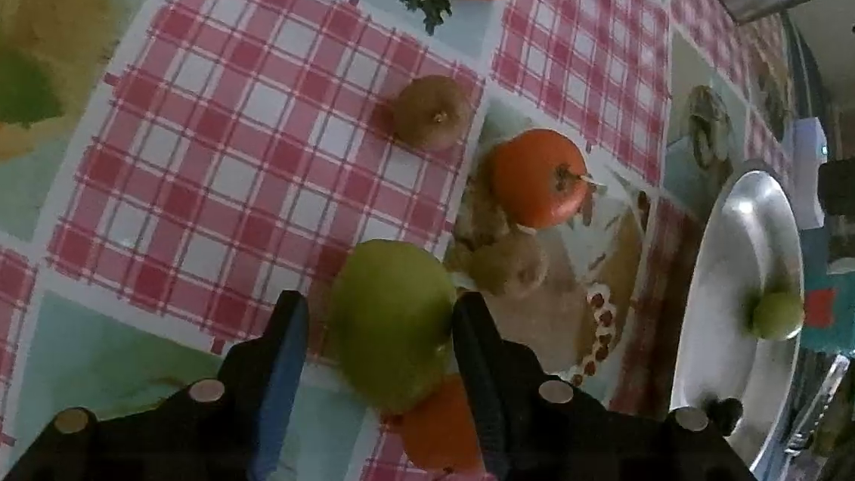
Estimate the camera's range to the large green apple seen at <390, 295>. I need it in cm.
Around 12.4 cm.
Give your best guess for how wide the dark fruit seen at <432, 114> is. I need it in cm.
Around 2.6 cm.
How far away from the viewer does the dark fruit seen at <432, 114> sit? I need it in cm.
Around 14.5 cm.
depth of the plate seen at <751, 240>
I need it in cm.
Around 26.1 cm.
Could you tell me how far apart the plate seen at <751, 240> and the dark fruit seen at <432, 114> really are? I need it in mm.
Around 295 mm.
